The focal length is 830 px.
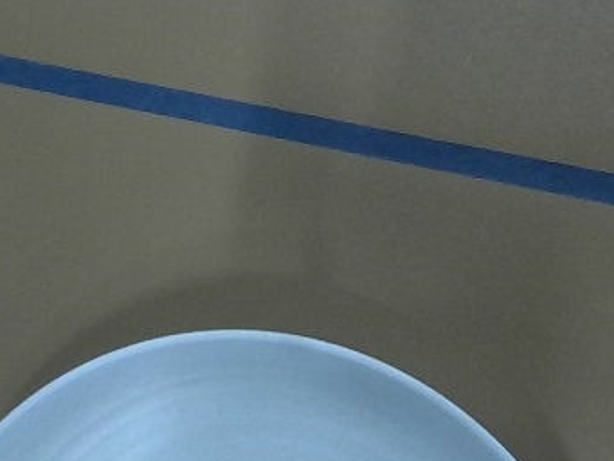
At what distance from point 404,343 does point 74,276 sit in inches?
4.64

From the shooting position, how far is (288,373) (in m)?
0.270

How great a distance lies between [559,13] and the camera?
0.269m

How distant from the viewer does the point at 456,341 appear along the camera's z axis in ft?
0.903

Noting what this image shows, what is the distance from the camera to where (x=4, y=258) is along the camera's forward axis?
303 mm

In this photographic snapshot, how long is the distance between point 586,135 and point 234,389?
0.468ft

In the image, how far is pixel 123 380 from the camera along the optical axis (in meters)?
0.275

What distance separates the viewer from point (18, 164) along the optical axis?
30.2 centimetres

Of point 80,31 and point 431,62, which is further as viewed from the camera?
point 80,31

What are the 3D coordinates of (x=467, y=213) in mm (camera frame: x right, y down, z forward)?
(53, -6, 274)

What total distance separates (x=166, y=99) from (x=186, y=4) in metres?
0.034

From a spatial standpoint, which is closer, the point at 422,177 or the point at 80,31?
the point at 422,177

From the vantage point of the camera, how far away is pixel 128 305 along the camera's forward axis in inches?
11.62

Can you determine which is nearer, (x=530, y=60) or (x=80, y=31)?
(x=530, y=60)

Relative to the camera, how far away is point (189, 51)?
291 mm

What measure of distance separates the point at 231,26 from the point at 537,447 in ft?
0.577

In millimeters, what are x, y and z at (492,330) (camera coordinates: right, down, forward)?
(61, 33, 273)

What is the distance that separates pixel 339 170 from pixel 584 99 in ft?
0.277

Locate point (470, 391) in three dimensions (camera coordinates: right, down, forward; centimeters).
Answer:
(5.4, 5.4, 27.5)

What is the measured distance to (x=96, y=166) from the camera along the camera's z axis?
297mm

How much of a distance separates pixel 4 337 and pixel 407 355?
0.143 m
